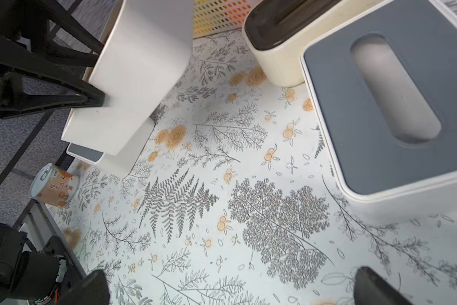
the can real width = 9 centimetres.
